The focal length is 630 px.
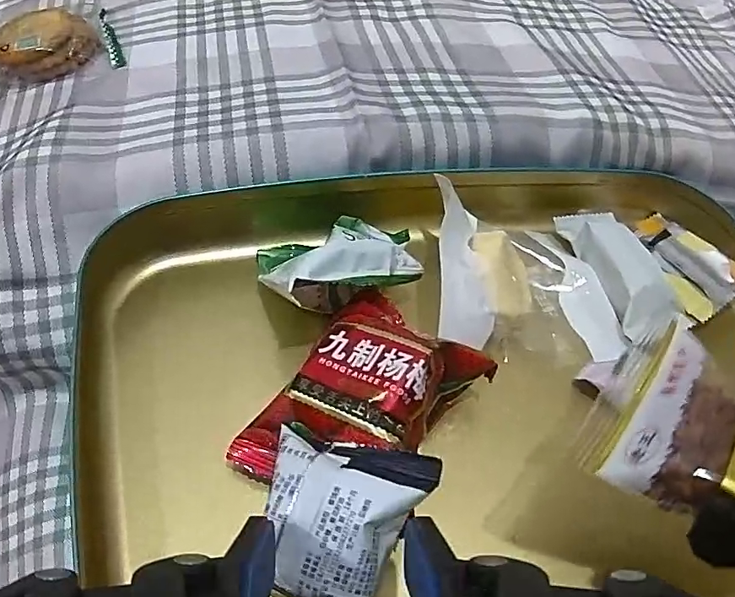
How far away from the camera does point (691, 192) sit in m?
0.30

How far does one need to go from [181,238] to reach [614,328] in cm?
19.0

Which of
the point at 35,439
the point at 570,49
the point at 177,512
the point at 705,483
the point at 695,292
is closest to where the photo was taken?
the point at 705,483

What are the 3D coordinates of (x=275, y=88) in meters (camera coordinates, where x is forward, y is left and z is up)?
(0.291, 0.043, 0.103)

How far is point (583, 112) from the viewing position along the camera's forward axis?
0.29 metres

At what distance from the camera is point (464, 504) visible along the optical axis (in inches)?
8.63

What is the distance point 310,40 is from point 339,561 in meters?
0.26

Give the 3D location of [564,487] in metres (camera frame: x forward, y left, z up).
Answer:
(0.225, -0.076, -0.070)

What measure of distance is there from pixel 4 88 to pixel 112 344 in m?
0.17

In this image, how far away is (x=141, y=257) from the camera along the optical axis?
0.825 ft

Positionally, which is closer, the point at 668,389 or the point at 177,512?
the point at 668,389

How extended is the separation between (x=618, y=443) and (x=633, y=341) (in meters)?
0.11

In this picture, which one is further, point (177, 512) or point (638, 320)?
point (638, 320)

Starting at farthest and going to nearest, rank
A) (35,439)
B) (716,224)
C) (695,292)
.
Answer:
(716,224) → (695,292) → (35,439)

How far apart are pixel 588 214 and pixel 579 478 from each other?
0.13 meters

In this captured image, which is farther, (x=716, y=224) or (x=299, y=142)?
(x=716, y=224)

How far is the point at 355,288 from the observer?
239mm

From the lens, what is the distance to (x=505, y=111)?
0.945 ft

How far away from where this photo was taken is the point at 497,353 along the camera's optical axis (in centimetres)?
24.5

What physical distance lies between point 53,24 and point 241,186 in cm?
16.2

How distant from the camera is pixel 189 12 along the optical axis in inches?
13.11

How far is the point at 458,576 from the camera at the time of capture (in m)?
0.10

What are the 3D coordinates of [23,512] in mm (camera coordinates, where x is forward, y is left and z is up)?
(222, 144, -85)
